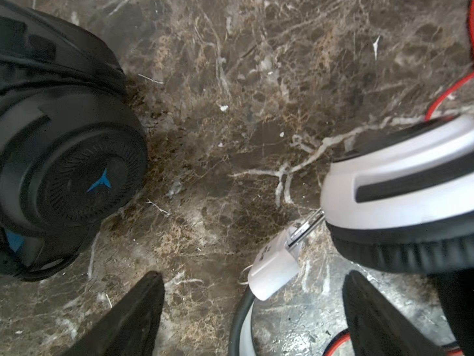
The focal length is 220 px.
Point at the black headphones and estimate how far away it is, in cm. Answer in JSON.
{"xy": [47, 149], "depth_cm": 11.8}
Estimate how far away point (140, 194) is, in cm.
20.4
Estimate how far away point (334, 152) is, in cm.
18.1
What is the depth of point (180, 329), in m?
0.19
